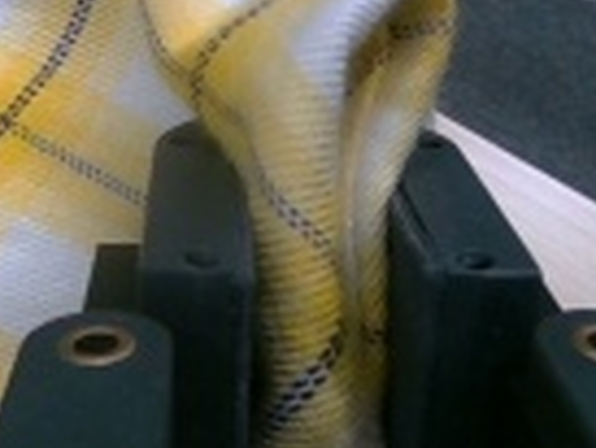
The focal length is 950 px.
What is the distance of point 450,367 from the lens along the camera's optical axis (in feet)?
0.247

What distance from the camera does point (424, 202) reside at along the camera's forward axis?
0.082m

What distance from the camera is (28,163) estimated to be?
92mm

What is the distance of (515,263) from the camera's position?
7.4cm

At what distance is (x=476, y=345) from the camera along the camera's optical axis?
2.95 inches

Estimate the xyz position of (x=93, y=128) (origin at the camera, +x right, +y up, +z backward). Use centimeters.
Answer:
(-2.1, 1.0, -9.4)

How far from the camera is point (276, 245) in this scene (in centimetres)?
8.2

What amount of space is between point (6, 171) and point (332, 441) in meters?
0.040

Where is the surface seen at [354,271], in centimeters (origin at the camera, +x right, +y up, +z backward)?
(0.5, -0.4, -8.3)

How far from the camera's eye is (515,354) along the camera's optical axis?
0.076 metres

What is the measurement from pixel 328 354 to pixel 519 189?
324 mm

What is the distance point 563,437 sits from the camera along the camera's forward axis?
2.58 inches

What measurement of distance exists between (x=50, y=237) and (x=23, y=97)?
0.014 m

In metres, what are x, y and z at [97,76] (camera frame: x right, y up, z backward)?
(-0.021, 0.015, -0.095)

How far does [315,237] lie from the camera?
0.081m
